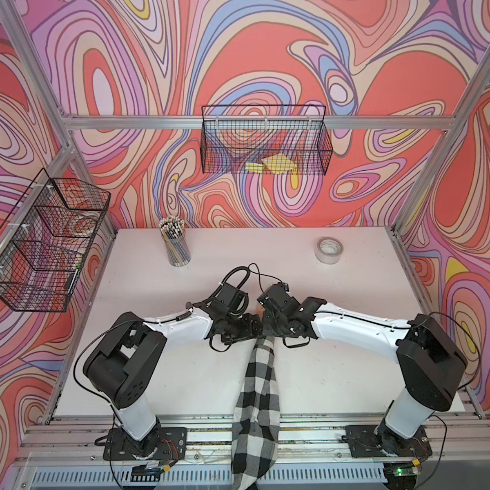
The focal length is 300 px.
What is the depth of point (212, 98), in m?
0.889
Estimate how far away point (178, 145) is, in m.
0.996
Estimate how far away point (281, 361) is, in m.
0.889
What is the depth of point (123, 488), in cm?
69.5
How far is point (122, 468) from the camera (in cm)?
71.9
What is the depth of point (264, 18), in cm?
74.9
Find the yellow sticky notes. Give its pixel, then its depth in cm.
(278, 163), 92.6 cm
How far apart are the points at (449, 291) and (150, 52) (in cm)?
113.5
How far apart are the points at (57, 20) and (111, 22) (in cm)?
12.6
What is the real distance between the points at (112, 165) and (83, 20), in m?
0.410
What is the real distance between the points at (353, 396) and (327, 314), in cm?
39.1
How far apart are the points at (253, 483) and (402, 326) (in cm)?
48.5
